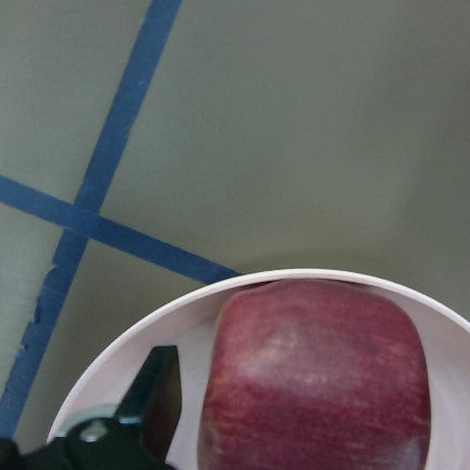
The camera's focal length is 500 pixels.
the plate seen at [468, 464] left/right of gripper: Right.
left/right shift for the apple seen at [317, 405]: 0.4 cm to the left.
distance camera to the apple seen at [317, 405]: 12.9 cm.
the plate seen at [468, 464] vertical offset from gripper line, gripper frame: 6.7 cm down.
